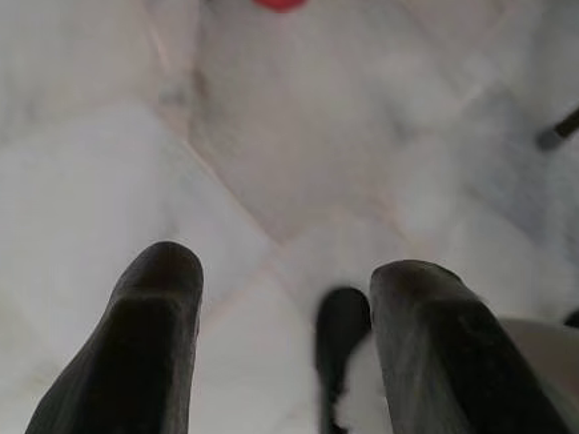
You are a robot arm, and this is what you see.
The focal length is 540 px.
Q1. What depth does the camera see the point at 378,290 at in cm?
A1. 10.2

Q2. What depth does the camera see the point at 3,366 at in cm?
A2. 61.1

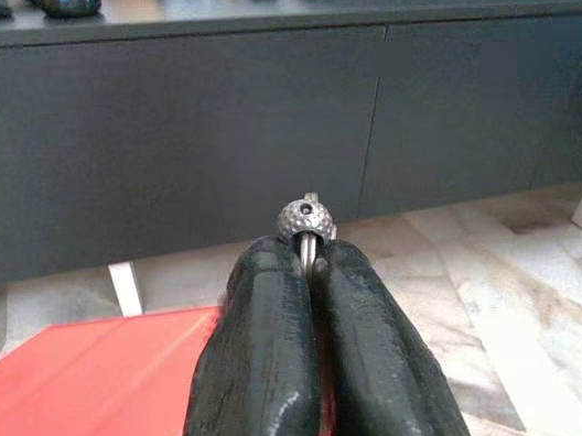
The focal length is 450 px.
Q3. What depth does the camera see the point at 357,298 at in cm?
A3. 6.8

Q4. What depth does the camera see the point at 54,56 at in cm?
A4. 47.3

